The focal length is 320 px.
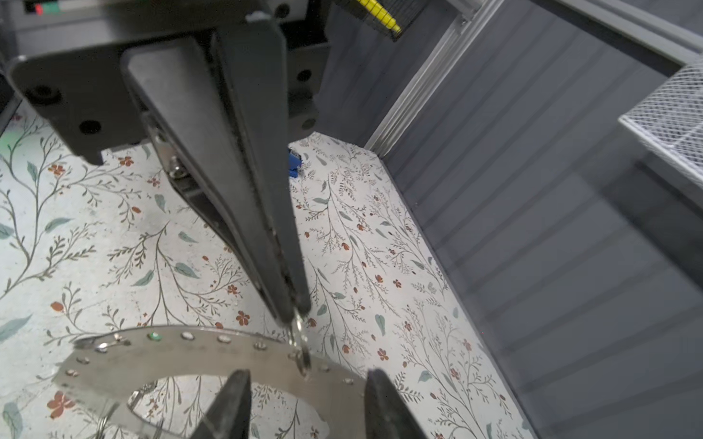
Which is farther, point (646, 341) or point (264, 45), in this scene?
point (646, 341)

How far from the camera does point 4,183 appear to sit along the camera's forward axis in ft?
0.954

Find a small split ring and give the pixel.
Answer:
(301, 346)

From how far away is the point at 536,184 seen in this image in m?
0.617

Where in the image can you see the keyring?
[186, 351]

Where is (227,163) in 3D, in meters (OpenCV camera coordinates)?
(-0.035, -0.015, 0.086)

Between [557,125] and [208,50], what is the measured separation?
65.7 cm

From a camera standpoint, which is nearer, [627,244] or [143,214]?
[143,214]

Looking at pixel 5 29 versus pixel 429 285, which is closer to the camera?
pixel 5 29

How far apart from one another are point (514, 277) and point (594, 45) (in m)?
0.385

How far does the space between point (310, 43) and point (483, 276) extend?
63.2 centimetres

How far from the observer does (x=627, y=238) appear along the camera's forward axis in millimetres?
514

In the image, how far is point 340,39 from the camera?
68.3 centimetres

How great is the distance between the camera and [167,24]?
8.1cm

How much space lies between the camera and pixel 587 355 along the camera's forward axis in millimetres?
533

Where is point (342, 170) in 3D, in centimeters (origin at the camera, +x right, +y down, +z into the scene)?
(-2.4, -10.4, 72.1)

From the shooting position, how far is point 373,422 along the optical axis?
0.086 metres

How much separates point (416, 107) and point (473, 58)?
163 mm

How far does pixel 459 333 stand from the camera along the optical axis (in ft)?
1.923
